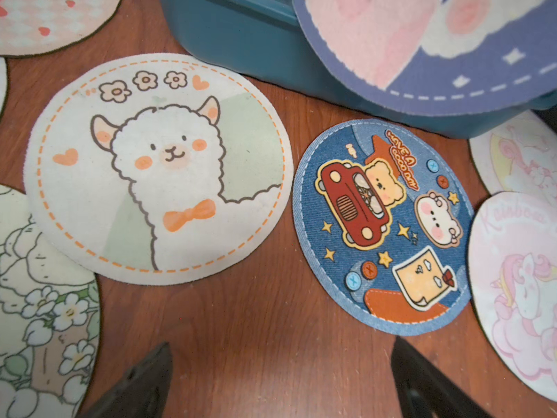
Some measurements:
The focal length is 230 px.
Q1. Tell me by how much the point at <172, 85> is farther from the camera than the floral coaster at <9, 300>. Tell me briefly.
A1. Roughly 6.2 centimeters.

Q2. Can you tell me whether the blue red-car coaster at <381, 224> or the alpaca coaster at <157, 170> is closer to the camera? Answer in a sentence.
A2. The alpaca coaster is in front.

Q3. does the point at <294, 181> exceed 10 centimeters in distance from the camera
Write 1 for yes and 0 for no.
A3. 1

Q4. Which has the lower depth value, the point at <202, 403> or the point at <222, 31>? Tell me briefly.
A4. Going with the point at <202, 403>.

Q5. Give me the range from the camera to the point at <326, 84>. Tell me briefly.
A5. Approximately 20.0 centimeters.

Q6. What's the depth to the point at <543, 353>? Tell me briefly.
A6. About 19.3 centimeters from the camera.

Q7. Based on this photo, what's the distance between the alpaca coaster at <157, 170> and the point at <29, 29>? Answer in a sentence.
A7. It's about 14.0 centimeters.

